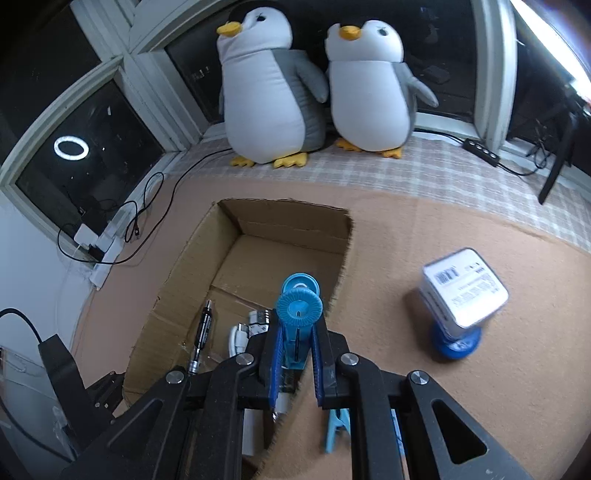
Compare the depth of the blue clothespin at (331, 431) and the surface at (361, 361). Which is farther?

In this photo, of the blue clothespin at (331, 431) and the surface at (361, 361), the more distant one is the blue clothespin at (331, 431).

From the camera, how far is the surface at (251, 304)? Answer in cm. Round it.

Seen from the camera, the surface at (251, 304) lies at a depth of 23 cm.

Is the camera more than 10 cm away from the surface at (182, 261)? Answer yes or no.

Yes

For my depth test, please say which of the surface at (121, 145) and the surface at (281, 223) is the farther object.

Measured from the camera, the farther of the surface at (121, 145) and the surface at (281, 223) is the surface at (121, 145).

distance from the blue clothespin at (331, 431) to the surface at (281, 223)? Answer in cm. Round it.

The distance of the blue clothespin at (331, 431) from the surface at (281, 223) is about 21 cm.

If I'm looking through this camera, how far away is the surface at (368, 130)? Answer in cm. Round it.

The estimated depth of the surface at (368, 130) from the camera is 26 cm.

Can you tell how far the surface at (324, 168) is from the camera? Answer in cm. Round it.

The surface at (324, 168) appears at a camera distance of 32 cm.

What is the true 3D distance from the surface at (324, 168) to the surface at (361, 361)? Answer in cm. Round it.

The surface at (324, 168) and the surface at (361, 361) sit about 30 cm from each other.

